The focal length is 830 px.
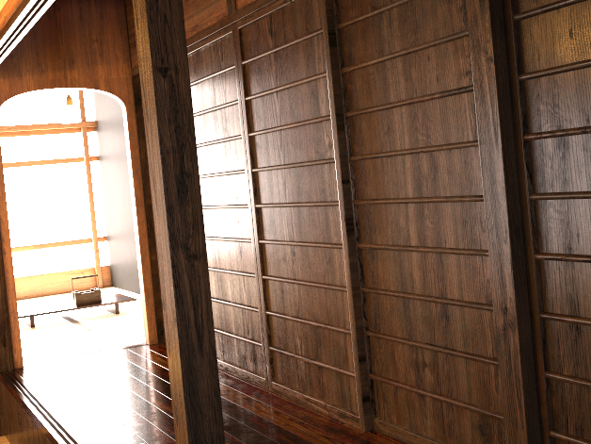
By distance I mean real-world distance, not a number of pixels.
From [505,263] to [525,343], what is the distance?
0.27 metres

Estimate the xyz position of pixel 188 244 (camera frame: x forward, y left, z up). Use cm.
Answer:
(223, 29, -6)

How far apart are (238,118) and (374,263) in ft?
4.56

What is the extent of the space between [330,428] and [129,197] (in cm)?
594

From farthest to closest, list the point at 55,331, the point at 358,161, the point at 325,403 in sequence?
the point at 55,331
the point at 325,403
the point at 358,161

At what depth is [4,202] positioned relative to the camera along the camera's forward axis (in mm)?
5712

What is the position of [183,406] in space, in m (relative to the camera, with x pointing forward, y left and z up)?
(2.24, 0.30, -0.49)

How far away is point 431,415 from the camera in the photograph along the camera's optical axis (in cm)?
336

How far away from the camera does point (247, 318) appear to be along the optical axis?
4.77 metres

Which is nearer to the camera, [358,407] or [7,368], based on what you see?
[358,407]

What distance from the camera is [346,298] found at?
3.76 m

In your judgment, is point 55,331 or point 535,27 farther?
point 55,331

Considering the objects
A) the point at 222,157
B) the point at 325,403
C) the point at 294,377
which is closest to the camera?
the point at 325,403

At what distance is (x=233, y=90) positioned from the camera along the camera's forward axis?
460 cm

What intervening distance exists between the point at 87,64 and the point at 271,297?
257 centimetres

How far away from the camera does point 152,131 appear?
2222 millimetres

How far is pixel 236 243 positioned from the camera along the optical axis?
4.79m

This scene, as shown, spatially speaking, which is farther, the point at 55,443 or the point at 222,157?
the point at 222,157

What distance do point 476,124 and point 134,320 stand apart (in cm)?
516

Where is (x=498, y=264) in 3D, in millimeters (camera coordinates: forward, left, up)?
(2804, -671, -140)

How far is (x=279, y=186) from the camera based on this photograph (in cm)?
423

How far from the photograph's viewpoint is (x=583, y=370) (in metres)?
2.63

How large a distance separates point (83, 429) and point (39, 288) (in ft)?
20.2
